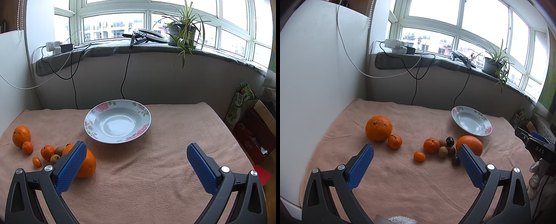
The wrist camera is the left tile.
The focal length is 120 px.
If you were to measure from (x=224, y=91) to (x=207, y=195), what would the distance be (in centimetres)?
63.2

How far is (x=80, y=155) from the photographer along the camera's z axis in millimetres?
93

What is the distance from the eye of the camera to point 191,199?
16.1 cm

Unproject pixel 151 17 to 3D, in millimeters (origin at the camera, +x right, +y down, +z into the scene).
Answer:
(140, -949, 935)

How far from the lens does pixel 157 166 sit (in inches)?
9.21

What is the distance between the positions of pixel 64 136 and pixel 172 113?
33.6cm

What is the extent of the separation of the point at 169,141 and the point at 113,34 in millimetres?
1217

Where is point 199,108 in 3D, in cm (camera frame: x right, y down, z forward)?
(22.3, -1.2, 40.4)

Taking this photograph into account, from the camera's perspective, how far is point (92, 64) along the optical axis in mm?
447

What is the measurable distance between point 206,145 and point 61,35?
120.7cm

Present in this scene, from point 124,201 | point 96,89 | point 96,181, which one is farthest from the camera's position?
point 96,89

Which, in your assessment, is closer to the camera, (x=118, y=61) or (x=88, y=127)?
(x=88, y=127)

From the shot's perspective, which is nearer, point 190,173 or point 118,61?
point 190,173

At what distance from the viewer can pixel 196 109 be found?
40.0 cm

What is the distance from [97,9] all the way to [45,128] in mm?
1148

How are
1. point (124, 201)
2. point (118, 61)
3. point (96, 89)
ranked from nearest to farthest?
point (124, 201) → point (118, 61) → point (96, 89)

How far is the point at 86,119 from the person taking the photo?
1.013 ft

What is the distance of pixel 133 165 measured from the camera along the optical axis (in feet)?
0.776

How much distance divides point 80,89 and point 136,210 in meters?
0.508

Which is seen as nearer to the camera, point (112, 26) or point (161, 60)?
point (161, 60)

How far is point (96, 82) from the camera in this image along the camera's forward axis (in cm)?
48.9

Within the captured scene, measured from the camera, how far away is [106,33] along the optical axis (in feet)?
3.401

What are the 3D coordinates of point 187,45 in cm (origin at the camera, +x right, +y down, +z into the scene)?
(16.9, -22.4, 34.1)
